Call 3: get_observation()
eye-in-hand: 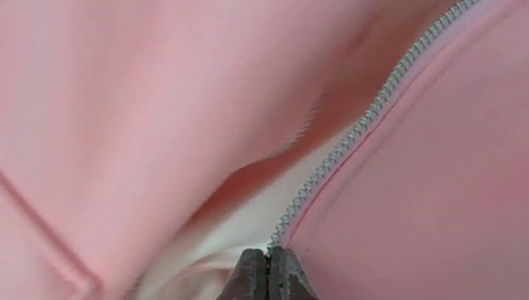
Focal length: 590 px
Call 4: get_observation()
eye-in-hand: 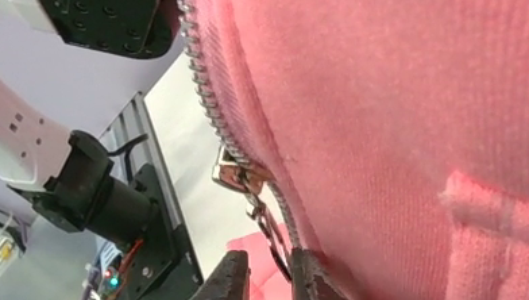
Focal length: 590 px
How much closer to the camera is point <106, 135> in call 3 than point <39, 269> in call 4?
61.6 cm.
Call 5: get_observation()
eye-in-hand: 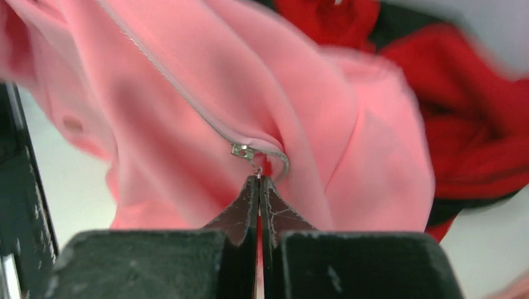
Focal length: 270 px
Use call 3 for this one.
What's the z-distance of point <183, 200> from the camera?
Approximately 19.9 cm.
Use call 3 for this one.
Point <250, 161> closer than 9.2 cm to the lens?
Nope.
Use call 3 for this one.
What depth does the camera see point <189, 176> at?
Approximately 19.6 cm.
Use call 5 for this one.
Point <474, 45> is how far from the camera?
Approximately 39.1 cm.
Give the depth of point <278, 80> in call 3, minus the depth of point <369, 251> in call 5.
15.6 cm.
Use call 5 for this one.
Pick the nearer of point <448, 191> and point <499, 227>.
Point <448, 191>.
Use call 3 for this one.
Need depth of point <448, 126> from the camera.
Approximately 17.5 cm.
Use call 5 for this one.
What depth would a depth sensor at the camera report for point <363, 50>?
Approximately 43.5 cm.
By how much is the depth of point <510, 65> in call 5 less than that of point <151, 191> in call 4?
24.5 cm.
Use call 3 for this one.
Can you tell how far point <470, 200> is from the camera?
Approximately 17.8 cm.
